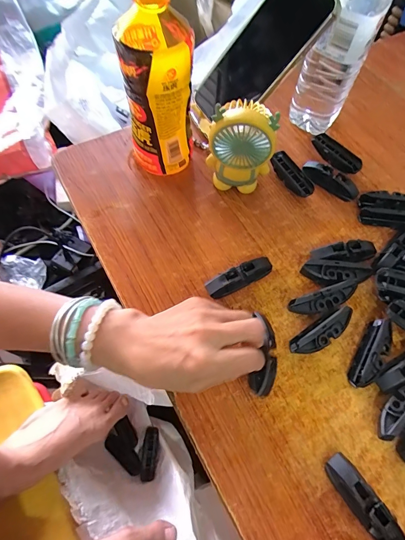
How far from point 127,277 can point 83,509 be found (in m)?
0.304

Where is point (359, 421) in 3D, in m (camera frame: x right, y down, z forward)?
(0.139, 0.134, 0.292)

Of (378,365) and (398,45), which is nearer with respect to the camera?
(378,365)

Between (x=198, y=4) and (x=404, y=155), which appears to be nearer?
(x=404, y=155)

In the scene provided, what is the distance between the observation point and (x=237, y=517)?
0.261 m

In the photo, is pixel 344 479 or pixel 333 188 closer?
pixel 344 479

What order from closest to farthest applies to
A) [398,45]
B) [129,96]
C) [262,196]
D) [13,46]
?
[129,96] < [262,196] < [398,45] < [13,46]

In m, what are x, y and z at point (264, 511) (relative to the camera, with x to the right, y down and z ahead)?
(0.048, 0.187, 0.263)

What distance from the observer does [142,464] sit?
0.525 meters

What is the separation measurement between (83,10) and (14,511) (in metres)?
0.842

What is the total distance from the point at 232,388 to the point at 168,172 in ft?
0.836

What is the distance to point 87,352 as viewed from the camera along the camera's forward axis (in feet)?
0.882

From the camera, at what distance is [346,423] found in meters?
0.291

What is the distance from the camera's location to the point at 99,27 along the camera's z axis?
2.203ft

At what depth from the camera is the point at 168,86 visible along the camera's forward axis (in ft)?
0.979

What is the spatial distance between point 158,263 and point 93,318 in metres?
0.099

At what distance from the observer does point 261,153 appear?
332mm

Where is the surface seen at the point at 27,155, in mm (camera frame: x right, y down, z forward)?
(-350, -232, 672)

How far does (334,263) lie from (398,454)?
0.175m

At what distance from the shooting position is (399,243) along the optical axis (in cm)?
35.2

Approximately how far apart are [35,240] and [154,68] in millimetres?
534

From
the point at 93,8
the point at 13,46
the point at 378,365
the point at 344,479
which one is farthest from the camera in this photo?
the point at 13,46

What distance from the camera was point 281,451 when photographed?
28.2 centimetres
